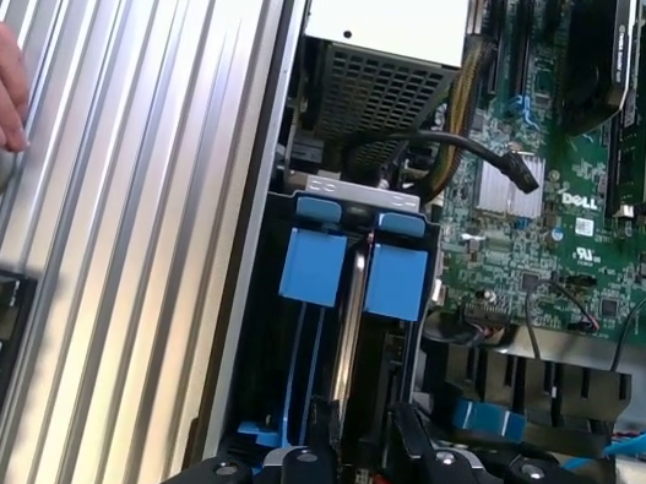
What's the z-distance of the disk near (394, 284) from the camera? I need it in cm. 17.8 centimetres
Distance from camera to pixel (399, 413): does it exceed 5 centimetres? yes
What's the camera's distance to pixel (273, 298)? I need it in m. 0.196 metres
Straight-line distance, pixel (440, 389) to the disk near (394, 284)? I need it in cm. 8.7 centimetres
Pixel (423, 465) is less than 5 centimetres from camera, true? no
